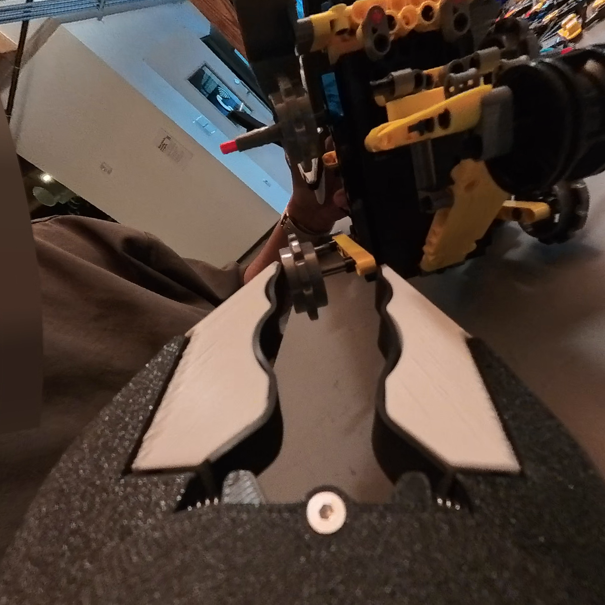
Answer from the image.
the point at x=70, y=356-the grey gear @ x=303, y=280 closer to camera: The grey gear @ x=303, y=280.
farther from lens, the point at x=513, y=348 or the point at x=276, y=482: The point at x=276, y=482.
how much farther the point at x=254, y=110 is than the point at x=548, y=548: 473.4 cm.
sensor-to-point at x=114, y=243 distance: 41.9 cm.
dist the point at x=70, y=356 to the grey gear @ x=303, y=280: 28.7 cm.
